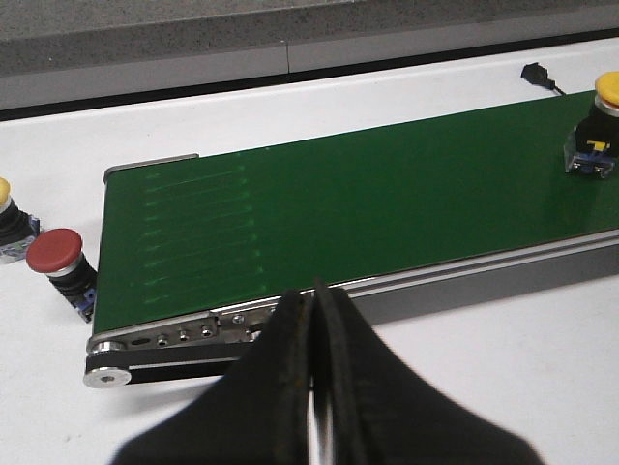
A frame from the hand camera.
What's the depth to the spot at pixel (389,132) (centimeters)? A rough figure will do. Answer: Roughly 42 centimeters from the viewpoint.
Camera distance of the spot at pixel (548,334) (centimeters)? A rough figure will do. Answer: I'd estimate 37 centimeters.
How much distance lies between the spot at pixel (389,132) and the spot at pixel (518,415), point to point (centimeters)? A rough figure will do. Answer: Around 24 centimeters, point to point.
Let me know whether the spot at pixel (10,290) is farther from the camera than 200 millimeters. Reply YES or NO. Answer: YES.
